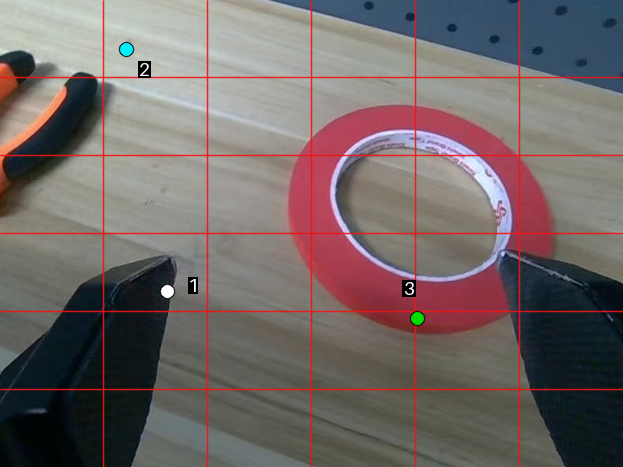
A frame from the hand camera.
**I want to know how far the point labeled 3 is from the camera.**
187 mm

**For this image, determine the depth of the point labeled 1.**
98 mm

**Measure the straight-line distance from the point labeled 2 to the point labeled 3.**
212 mm

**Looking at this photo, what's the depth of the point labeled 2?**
261 mm

